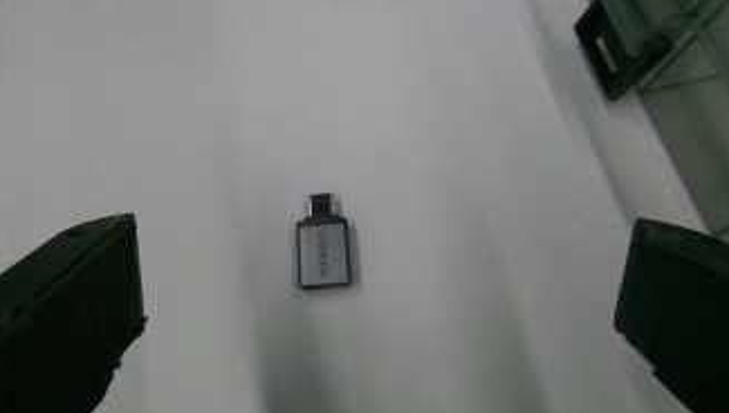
depth reading for the surface at 223,171: 5.8 inches
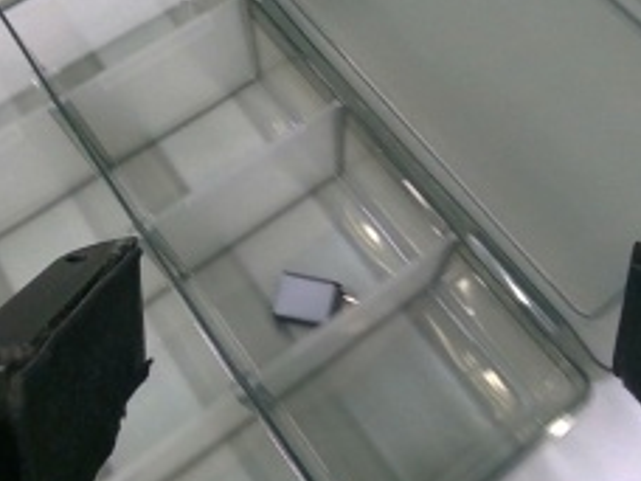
depth reading for the surface at 68,296: 3.0 inches
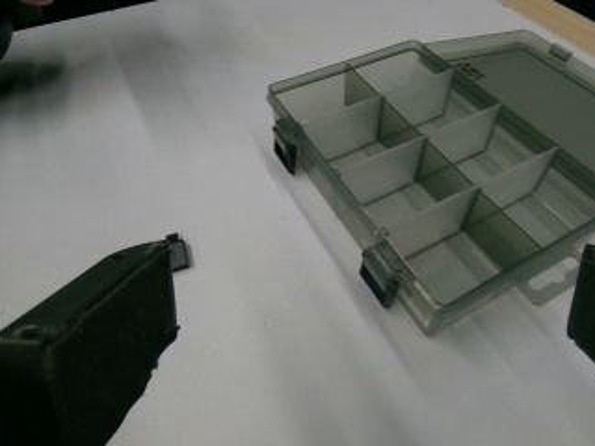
depth reading for the surface at 272,394: 7.9 inches
